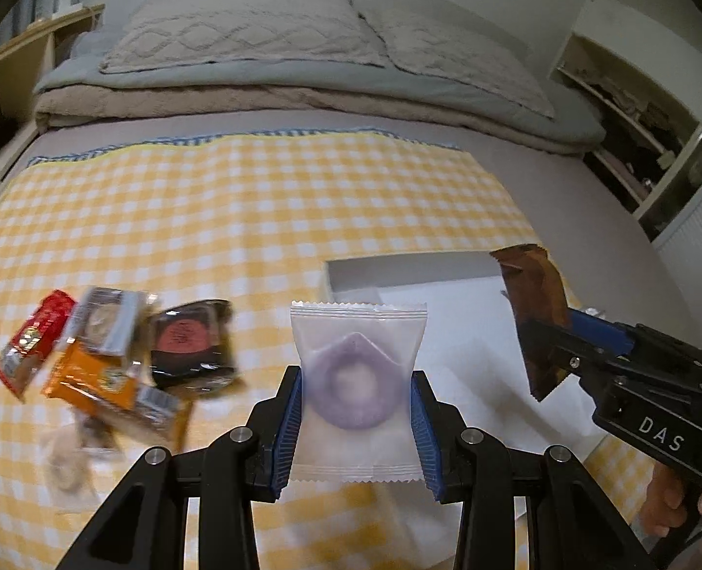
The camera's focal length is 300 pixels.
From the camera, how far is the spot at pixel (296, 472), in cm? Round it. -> around 10 centimetres
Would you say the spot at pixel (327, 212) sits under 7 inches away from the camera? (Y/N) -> N
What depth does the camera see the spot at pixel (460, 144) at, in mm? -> around 609 millimetres
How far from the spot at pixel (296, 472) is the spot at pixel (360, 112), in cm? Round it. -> around 67 centimetres
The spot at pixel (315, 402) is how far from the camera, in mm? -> around 113 millimetres
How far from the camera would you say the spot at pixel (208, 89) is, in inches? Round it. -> around 19 inches
